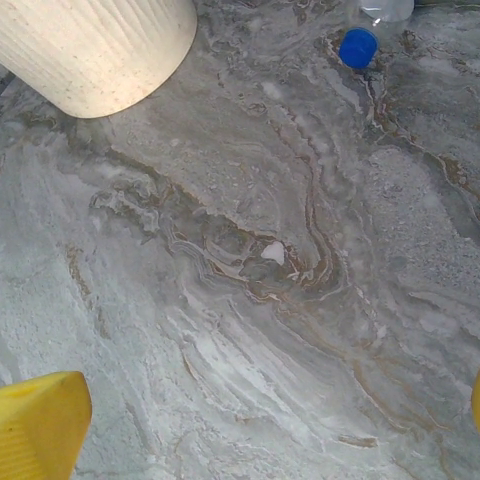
What's the sideways correction so the jaws line up with the blue-capped bottle, in inches? Leave out the unit. Count right as positive. 3.5
Does pointing the jaws straight at the blue-capped bottle require an upward or a downward shift in the gripper camera image? up
In the wrist camera image, what side-to-side and up-down translation aligns the tool tip with the blue cap, in inches? Leave out the unit. Positive means right and up. 2.8, 3.2
In gripper-forward terms, how far away is the blue cap from the tips, in inches? Leave out the unit. 12.0
How far forward is the blue-capped bottle, measured from the fingertips along where the gripper points, in inches? Leave out the unit. 13.3
